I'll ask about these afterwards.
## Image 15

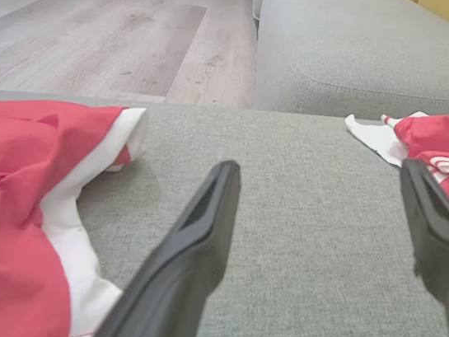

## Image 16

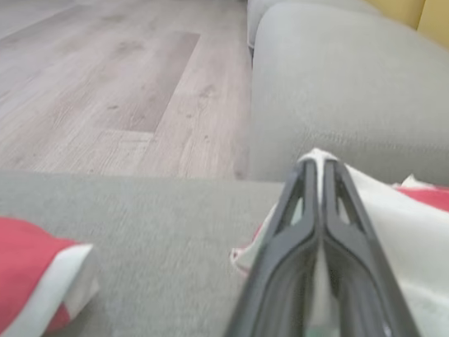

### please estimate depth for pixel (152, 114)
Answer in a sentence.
I'd say 50.5 inches.

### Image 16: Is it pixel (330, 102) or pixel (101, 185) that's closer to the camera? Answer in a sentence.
That's pixel (101, 185).

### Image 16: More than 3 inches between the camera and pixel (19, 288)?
yep

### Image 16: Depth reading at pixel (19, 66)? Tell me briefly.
59.8 inches.

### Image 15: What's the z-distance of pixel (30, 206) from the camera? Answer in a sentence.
Pixel (30, 206) sits about 8.6 inches away.

